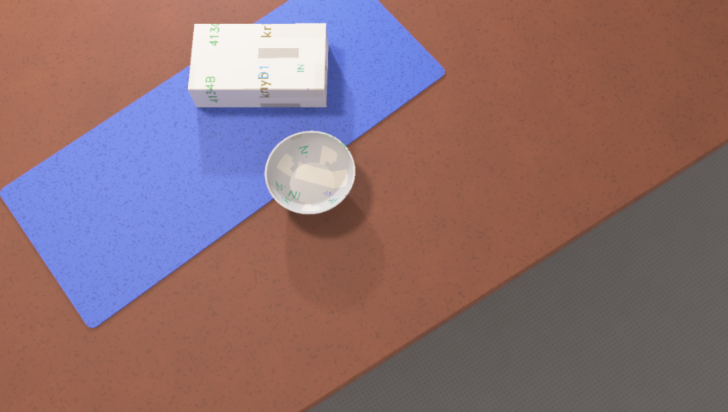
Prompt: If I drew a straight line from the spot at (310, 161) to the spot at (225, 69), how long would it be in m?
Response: 0.146 metres

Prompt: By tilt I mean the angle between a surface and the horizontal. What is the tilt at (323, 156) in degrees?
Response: 49°

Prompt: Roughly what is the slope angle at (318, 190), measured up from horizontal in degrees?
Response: 0°

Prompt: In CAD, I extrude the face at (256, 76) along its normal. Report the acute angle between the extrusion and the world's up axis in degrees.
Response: 0°

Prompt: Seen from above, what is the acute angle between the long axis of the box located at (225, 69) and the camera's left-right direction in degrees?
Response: 0°

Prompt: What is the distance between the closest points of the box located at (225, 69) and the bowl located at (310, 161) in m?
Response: 0.050 metres

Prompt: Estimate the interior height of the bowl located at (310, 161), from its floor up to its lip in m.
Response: 0.034 metres

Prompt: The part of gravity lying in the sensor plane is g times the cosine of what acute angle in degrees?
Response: 69°

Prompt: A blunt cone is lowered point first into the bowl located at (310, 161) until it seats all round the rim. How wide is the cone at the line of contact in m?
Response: 0.096 metres

